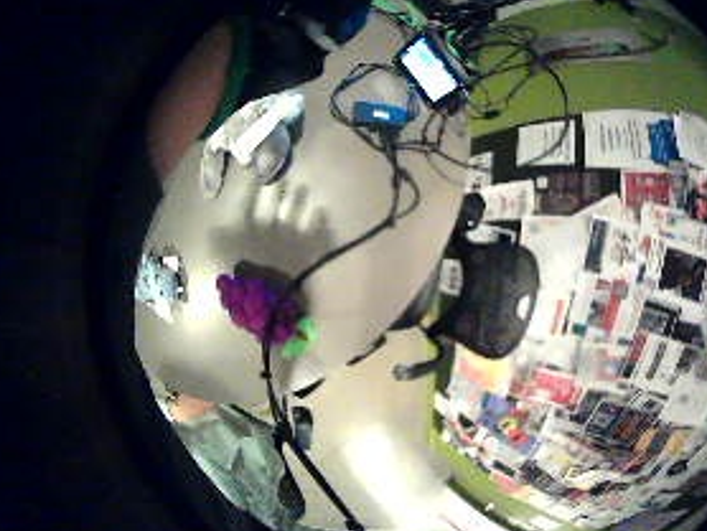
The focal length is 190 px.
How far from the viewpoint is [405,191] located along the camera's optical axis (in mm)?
332

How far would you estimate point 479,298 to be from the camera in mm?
558

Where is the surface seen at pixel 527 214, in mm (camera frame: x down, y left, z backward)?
(-235, -739, -592)

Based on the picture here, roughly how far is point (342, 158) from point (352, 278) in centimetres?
19.3

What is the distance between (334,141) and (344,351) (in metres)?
0.37

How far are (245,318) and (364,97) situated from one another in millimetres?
378

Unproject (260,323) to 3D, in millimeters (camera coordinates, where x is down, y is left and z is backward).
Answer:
(72, 122, -237)

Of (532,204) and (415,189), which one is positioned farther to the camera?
(532,204)

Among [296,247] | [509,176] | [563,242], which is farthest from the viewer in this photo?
[509,176]

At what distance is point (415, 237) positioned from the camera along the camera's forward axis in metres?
0.36

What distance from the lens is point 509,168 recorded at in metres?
0.66

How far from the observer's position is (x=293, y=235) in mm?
284

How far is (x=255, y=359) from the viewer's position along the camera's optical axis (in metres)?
0.30

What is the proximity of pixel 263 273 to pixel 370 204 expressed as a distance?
0.643 ft

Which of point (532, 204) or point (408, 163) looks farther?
point (532, 204)

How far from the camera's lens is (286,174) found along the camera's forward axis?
10.25 inches

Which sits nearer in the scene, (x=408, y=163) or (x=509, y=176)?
(x=408, y=163)

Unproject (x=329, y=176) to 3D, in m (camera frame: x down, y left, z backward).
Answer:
(-0.133, 0.042, -0.282)

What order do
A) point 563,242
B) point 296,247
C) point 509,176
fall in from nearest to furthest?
point 296,247 < point 563,242 < point 509,176

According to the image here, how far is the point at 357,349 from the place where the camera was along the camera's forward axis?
0.37m

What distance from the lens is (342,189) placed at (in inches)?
11.53

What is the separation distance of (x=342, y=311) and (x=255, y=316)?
0.15 metres

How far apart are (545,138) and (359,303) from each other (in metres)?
1.03
